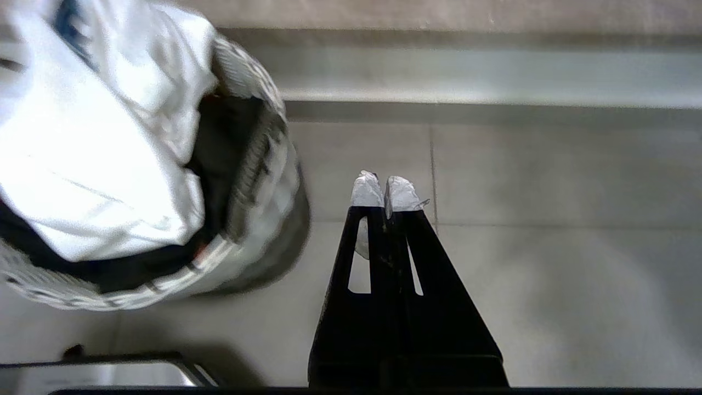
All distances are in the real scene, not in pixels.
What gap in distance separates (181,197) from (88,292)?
0.14 metres

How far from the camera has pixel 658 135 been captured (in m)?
0.75

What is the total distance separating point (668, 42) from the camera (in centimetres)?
53.7

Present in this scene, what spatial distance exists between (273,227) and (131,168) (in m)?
0.15

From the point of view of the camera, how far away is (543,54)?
612mm

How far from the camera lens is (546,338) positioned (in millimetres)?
622

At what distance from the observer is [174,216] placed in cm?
34.1

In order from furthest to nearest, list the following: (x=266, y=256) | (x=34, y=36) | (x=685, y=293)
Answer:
1. (x=685, y=293)
2. (x=266, y=256)
3. (x=34, y=36)

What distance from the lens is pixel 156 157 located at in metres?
0.34

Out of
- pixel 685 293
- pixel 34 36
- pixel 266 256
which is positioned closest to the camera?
pixel 34 36

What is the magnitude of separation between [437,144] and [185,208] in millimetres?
545

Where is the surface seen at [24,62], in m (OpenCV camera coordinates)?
(-0.295, -0.122, 0.318)

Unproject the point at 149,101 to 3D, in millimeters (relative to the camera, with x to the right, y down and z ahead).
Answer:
(-200, -96, 348)

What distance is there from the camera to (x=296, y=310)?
652 mm

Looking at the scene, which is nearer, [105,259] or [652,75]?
[105,259]

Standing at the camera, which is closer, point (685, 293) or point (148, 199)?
point (148, 199)

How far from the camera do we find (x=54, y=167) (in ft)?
1.05

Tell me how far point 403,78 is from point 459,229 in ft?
1.01

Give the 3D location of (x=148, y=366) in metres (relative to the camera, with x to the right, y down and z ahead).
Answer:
(-0.229, 0.185, 0.396)

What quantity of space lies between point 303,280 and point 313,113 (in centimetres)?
35.0

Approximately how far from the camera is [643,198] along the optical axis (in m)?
0.70

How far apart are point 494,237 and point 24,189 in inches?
26.71

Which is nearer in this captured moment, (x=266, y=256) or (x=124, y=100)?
(x=124, y=100)
